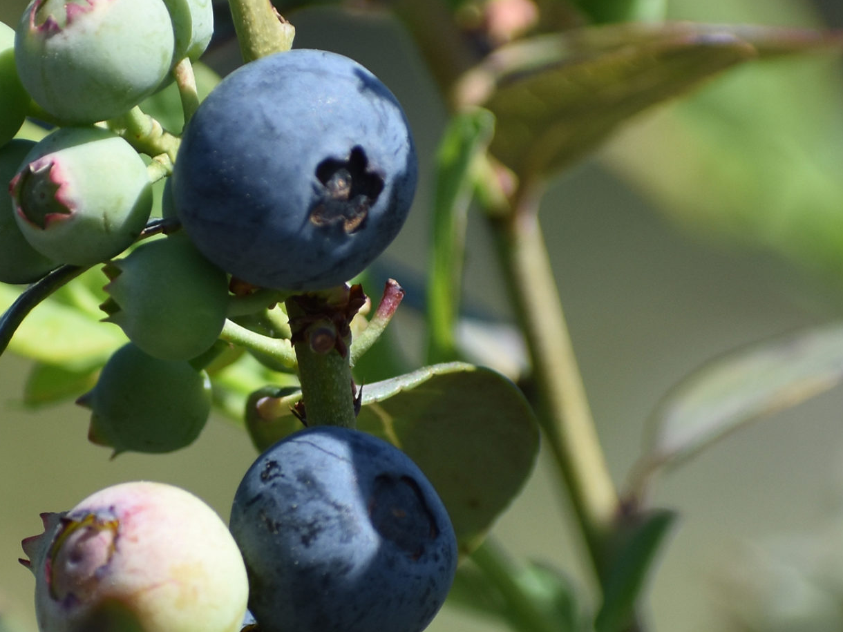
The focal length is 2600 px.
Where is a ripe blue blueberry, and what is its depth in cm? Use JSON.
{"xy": [296, 171], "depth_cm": 14.4}
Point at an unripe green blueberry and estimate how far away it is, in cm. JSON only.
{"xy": [143, 572], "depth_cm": 14.0}
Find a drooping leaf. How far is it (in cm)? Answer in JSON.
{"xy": [608, 81], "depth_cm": 20.1}
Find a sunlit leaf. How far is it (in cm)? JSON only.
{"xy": [779, 380], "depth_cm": 21.8}
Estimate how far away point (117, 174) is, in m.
0.148
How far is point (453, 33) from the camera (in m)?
0.209
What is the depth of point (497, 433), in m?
0.168
